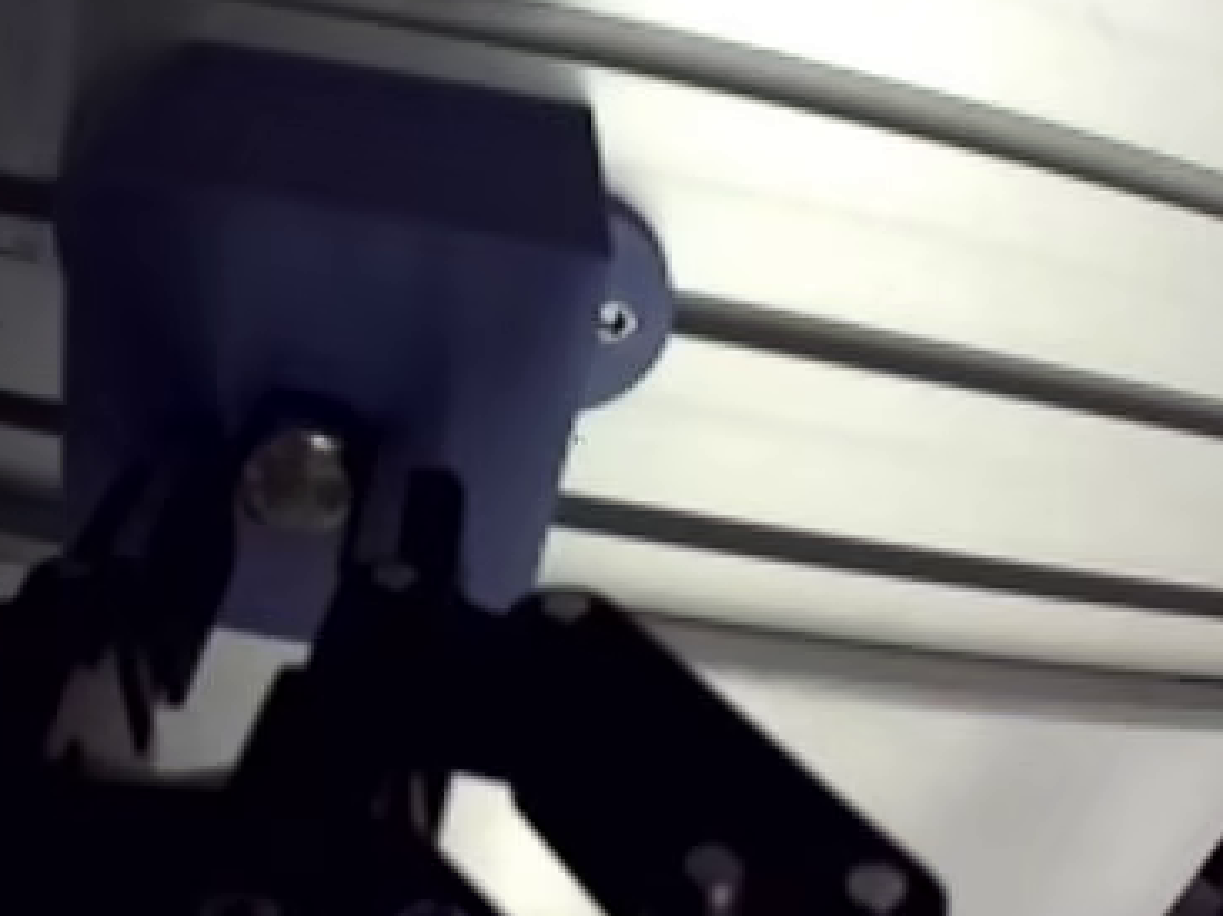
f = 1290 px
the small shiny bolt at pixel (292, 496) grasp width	1.5 centimeters
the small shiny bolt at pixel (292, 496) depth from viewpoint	17.5 centimeters
